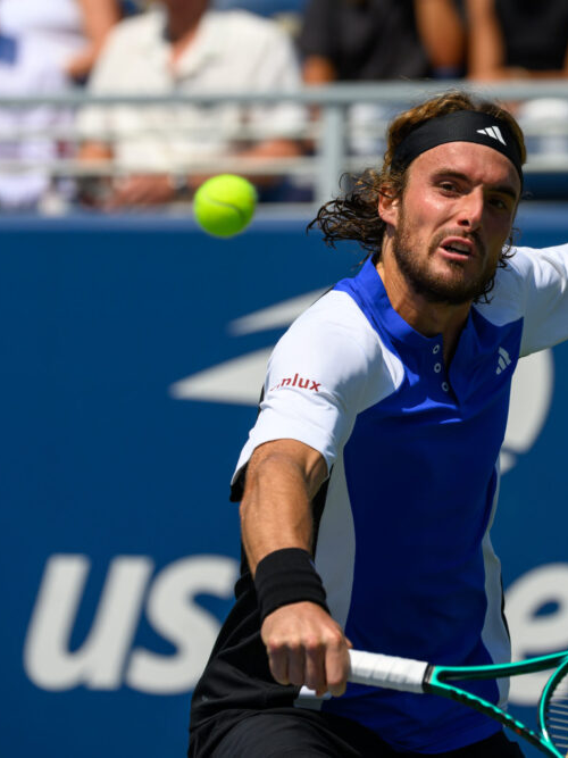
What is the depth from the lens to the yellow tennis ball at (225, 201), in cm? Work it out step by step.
Opposite edges: (192, 205), (256, 205)
Actual span across the line of sight ≈ 21.2 cm
Apparent span = 256 − 192 = 64 px
Focal length ≈ 2710 px
Distance from the camera = focal length × actual span ÷ apparent span = 2710 × 21.2 ÷ 64 = 897.7 cm
